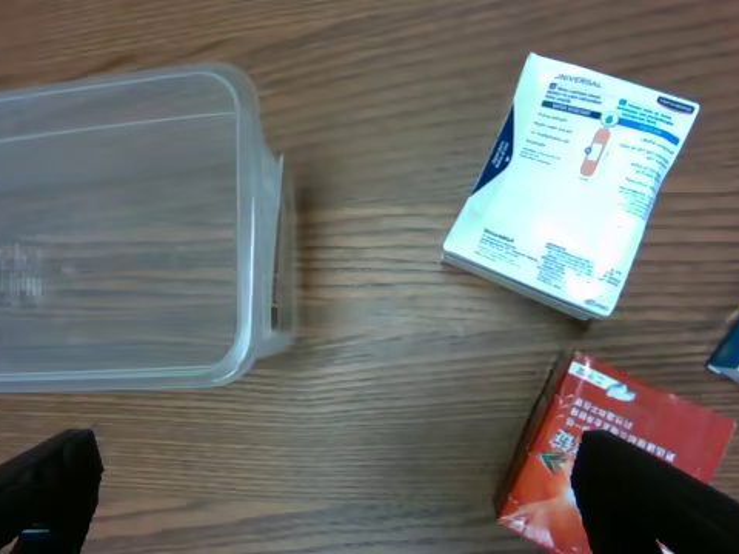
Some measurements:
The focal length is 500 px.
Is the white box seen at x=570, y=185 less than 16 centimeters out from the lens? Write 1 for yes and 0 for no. 0
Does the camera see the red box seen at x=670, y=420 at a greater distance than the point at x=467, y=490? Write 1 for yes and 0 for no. 0
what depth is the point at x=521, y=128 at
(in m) ~0.25 meters
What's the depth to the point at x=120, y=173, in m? ~0.30 meters
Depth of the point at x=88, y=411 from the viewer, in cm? ~29 centimeters
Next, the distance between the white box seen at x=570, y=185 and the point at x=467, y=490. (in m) ~0.16 meters
